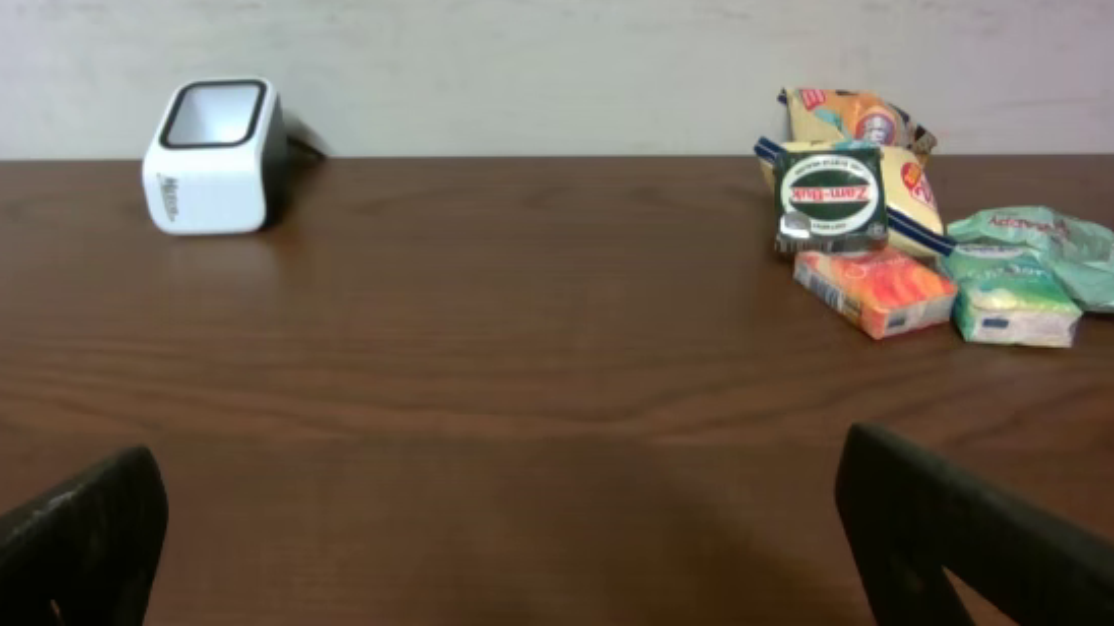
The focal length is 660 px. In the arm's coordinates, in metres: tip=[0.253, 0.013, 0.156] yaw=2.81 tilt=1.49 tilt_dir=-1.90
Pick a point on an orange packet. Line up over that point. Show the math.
Orange packet: pixel (885, 291)
Where the gripper would land: below the picture
Error right in the picture ≈ 0.220 m
Error up in the picture ≈ 0.255 m
Picture right, in the arm's axes = (cos(yaw), sin(yaw)) = (cos(2.81), sin(2.81)) = (-0.946, 0.326)
Picture up, in the arm's axes = (-sin(yaw), cos(yaw)) = (-0.326, -0.946)
Move = error right × picture right + error up × picture up = 0.220 × (-0.946, 0.326) + 0.255 × (-0.326, -0.946) = (-0.291, -0.170) m
Goal = tip + move = (0.253, 0.013) + (-0.291, -0.170) = (-0.038, -0.157) m
Length of the move = √((-0.291)² + (-0.170)²) = 0.337 m
Lined up before the move (within 0.02 m)? 0.337 ≥ 0.02, so no
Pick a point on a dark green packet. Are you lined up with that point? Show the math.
Dark green packet: pixel (830, 200)
Where the gripper would land: below the picture
Error right in the picture ≈ 0.209 m
Error up in the picture ≈ 0.315 m
Picture right, in the arm's axes = (cos(yaw), sin(yaw)) = (cos(2.81), sin(2.81)) = (-0.946, 0.326)
Picture up, in the arm's axes = (-sin(yaw), cos(yaw)) = (-0.326, -0.946)
Move = error right × picture right + error up × picture up = 0.209 × (-0.946, 0.326) + 0.315 × (-0.326, -0.946) = (-0.300, -0.230) m
Goal = tip + move = (0.253, 0.013) + (-0.300, -0.230) = (-0.047, -0.217) m
Length of the move = √((-0.300)² + (-0.230)²) = 0.378 m
Lined up (within 0.02 m)? 0.378 ≥ 0.02, so no
